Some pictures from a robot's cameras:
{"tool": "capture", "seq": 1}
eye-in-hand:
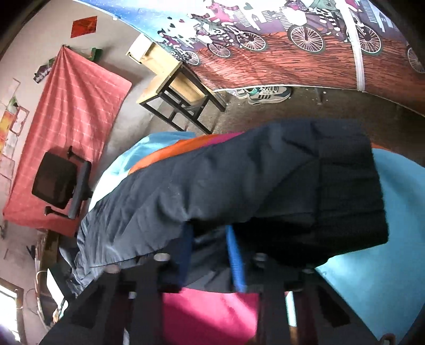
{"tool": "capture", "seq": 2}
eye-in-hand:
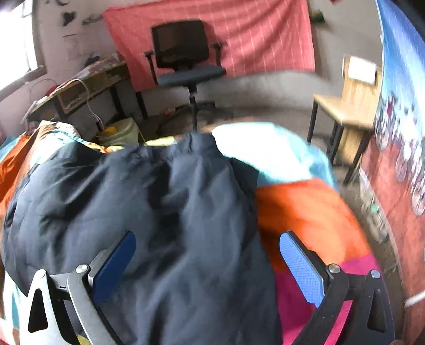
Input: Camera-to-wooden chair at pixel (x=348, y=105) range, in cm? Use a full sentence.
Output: In this image, the depth of the wooden chair at pixel (x=348, y=105) is roughly 72.9 centimetres.
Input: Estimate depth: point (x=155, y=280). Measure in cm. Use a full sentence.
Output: In camera coordinates, point (x=155, y=280) has a depth of 11.9 centimetres.
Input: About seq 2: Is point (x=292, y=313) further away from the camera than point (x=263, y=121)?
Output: No.
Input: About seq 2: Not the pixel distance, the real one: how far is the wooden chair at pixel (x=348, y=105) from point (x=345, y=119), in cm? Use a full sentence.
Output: The distance from the wooden chair at pixel (x=348, y=105) to point (x=345, y=119) is 30.4 centimetres.
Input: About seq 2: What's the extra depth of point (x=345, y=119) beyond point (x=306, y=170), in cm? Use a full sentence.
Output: The distance from the camera to point (x=345, y=119) exceeds that to point (x=306, y=170) by 27.0 centimetres.
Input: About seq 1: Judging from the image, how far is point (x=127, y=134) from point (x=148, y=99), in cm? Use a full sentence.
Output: From point (x=127, y=134) to point (x=148, y=99) it is 101.3 centimetres.
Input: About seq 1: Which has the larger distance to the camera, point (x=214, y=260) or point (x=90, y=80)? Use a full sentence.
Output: Of point (x=214, y=260) and point (x=90, y=80), the one farther from the camera is point (x=90, y=80).
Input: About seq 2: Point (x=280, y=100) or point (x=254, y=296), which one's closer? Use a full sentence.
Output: Comparing how far point (x=254, y=296) and point (x=280, y=100) are from the camera, the nearer is point (x=254, y=296).
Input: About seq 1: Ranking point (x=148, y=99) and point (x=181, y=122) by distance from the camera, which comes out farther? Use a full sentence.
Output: Measured from the camera, the farther of point (x=148, y=99) and point (x=181, y=122) is point (x=181, y=122).
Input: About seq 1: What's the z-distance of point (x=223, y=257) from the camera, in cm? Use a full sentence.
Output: Point (x=223, y=257) is at a depth of 11.1 centimetres.
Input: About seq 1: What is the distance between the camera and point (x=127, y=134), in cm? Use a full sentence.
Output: Point (x=127, y=134) appears at a camera distance of 159.6 centimetres.
